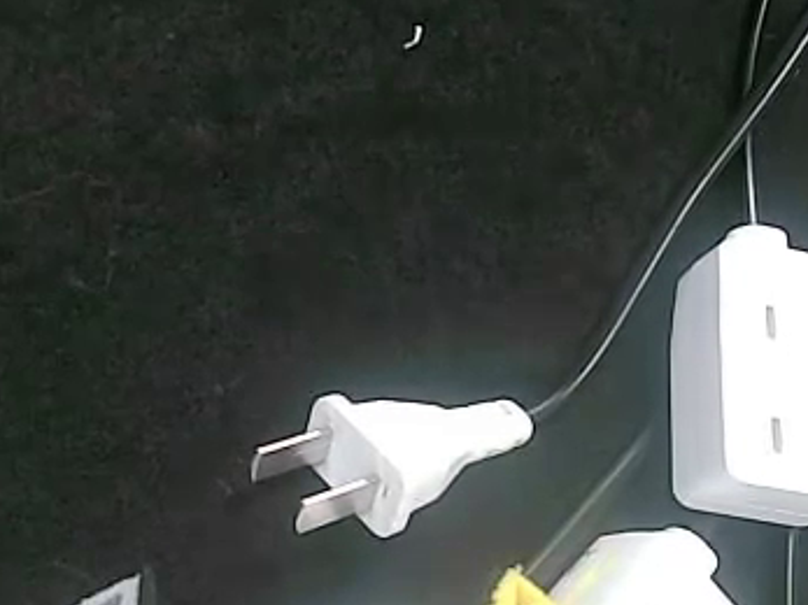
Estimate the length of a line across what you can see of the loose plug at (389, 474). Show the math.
True span ≈ 2.1 cm
Edges: (387, 536), (393, 401)
Span in the image = √((393 - 387)² + (536 - 401)²) = 135 px
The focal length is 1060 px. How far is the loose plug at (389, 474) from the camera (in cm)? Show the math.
Distance = focal length × true span / span in the image = 1060 × 2.1 / 135 = 16.5 cm
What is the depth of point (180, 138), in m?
0.168
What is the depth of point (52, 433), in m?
0.158
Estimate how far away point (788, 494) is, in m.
0.174
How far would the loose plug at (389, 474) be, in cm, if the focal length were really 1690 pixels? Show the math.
Distance = focal length × true span / span in the image = 1690 × 2.1 / 135 = 26.3 cm
